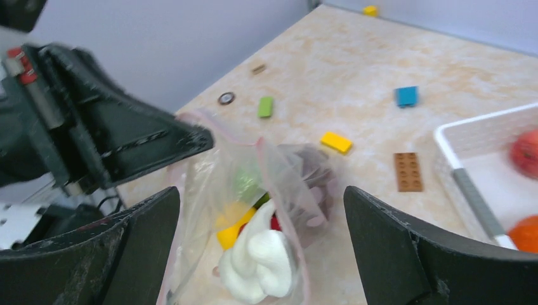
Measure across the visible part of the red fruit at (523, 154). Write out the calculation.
Actual span ≈ 5.1 cm
Edge pixels: (523, 133), (523, 173)
Span in pixels = 173 - 133 = 40 px
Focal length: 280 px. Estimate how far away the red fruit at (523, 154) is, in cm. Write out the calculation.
Depth = focal length × actual span / span in pixels = 280 × 5.1 / 40 = 35.7 cm
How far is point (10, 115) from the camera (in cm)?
17.5
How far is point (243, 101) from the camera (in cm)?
60.8
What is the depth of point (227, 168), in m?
0.247
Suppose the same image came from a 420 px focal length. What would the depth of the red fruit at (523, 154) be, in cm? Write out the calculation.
Depth = focal length × actual span / span in pixels = 420 × 5.1 / 40 = 53.5 cm
